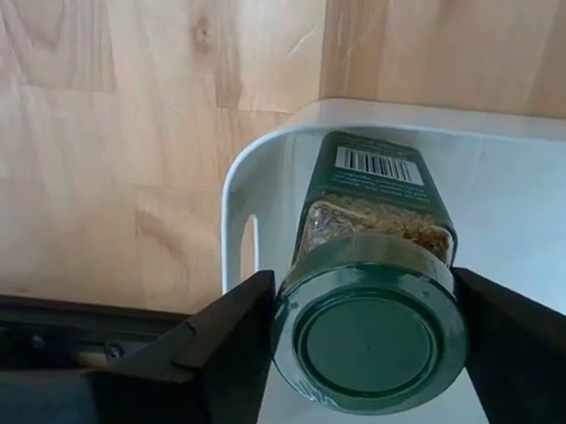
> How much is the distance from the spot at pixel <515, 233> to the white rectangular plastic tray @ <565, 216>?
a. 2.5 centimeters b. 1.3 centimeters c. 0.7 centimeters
a
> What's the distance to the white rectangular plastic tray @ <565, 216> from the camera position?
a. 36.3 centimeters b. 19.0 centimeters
b
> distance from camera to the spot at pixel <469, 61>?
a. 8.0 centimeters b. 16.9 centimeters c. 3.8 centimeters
b
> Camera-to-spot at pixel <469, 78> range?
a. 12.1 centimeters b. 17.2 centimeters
b
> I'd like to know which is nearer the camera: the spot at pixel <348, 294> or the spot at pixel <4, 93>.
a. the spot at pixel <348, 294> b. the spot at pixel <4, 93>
a
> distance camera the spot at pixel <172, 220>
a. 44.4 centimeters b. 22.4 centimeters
b
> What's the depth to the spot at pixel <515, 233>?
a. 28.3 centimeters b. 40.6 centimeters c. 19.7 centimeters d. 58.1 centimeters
c
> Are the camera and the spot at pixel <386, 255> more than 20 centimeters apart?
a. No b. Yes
a
